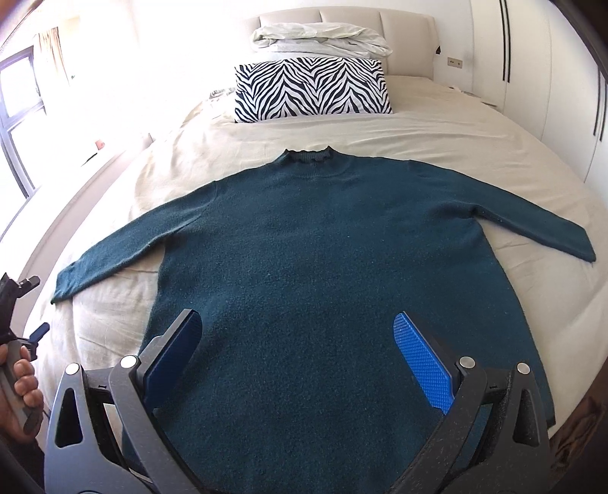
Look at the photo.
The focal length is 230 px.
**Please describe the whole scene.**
A dark teal long-sleeved sweater is spread out on a bed with a cream cover, with a black-and-white zebra-striped pillow and paler bedding near the headboard. There is a bright window on the left and white cupboards on the right. Gripper jaws with blue pads show at the bottom, and a hand holding another device is at the left edge.

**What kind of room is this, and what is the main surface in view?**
It is a bedroom, and the main surface is a bed with a cream-coloured cover.

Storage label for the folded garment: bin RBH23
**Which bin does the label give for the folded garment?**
The label gives bin RBH23.

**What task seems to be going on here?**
Someone seems to be using hand-held grippers to fold or straighten a sweater that is laid out flat.

**Please identify which of pixel [477, 343] and pixel [409, 210] is nearest the camera.**
pixel [477, 343]

**What is the distance between the camera and the zebra pillow at [312, 89], in meters? No need to be exact. Digits only.**
0.69

